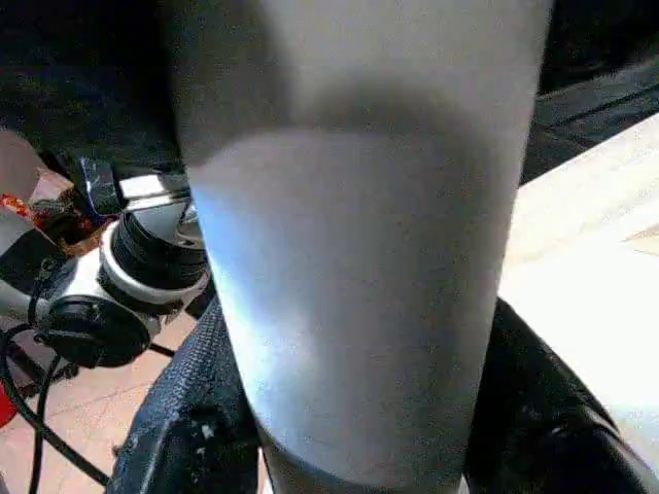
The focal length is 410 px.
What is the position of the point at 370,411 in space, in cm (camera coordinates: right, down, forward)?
(0.6, 2.5, 6.2)

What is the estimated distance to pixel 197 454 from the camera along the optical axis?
6.3 cm

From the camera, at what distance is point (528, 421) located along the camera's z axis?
0.218ft

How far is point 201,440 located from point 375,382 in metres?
0.03

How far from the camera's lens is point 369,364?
0.188 ft

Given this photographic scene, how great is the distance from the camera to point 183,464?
0.06 m

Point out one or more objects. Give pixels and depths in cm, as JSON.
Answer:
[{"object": "leg", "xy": [361, 288], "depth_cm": 5.1}]

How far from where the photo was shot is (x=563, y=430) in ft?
0.21

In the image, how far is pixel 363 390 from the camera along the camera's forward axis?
0.196ft

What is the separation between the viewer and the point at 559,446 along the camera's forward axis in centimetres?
6.2

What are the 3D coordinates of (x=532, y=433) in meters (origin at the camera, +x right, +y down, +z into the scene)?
(0.033, 0.030, 0.065)

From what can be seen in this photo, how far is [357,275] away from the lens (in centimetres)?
5.0
